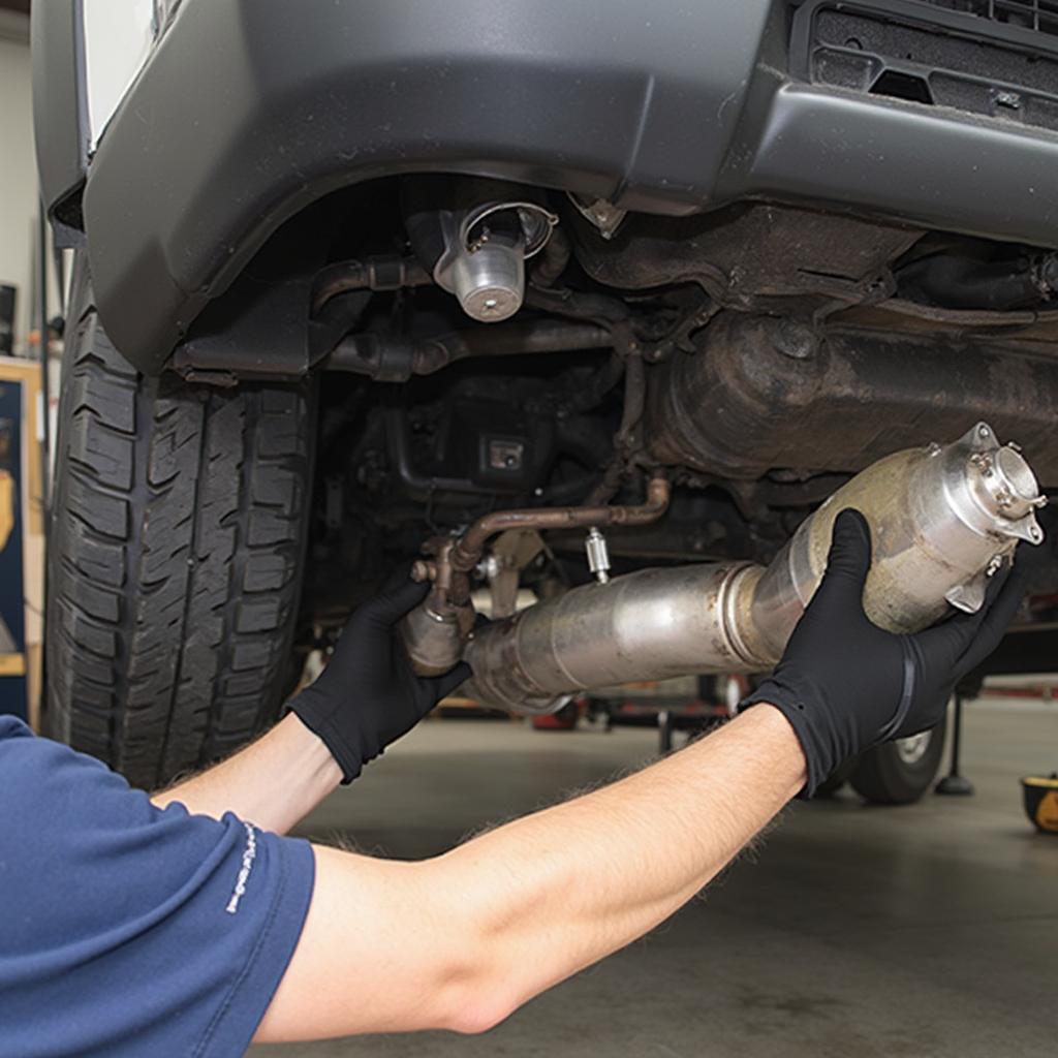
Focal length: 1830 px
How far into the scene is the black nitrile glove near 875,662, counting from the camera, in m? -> Roughly 1.418m
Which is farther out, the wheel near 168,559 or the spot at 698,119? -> The wheel near 168,559
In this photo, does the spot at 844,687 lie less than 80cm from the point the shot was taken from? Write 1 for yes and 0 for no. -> 0
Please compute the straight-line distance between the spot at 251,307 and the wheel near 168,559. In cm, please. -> Roughly 37.5cm
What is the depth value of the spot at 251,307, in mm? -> Roughly 1534mm
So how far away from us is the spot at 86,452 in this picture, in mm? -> Roughly 1732mm
